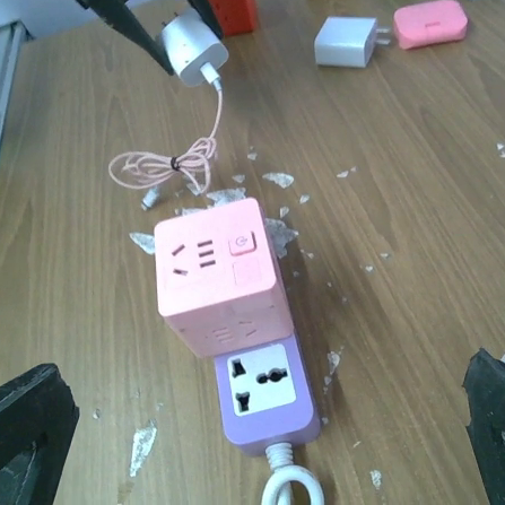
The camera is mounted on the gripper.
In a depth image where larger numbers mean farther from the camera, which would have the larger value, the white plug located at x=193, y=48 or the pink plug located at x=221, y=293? the white plug
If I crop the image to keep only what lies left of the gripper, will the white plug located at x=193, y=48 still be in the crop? yes
